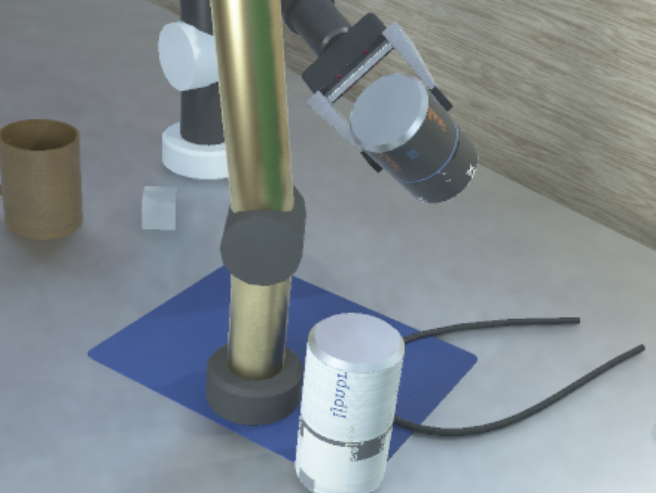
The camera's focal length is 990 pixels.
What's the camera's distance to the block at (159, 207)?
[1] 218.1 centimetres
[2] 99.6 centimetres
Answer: [2] 99.6 centimetres
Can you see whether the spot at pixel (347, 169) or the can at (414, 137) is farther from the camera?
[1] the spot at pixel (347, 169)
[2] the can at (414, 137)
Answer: [1] the spot at pixel (347, 169)
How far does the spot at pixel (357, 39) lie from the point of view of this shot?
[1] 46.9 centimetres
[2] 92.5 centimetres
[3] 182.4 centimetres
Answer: [2] 92.5 centimetres
